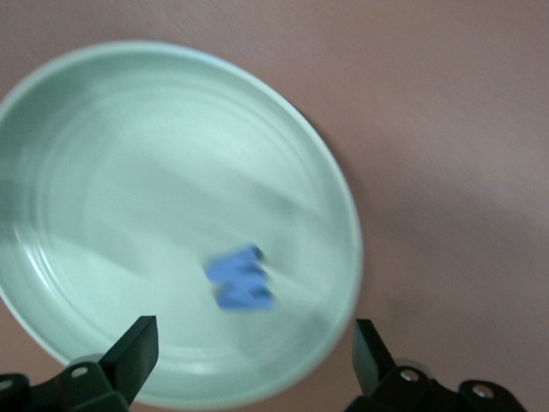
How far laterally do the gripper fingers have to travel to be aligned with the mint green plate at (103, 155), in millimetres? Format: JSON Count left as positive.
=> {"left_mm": 84}
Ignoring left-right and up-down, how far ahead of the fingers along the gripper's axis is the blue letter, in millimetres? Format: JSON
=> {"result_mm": 25}
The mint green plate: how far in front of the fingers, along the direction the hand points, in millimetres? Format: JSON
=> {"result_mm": 22}
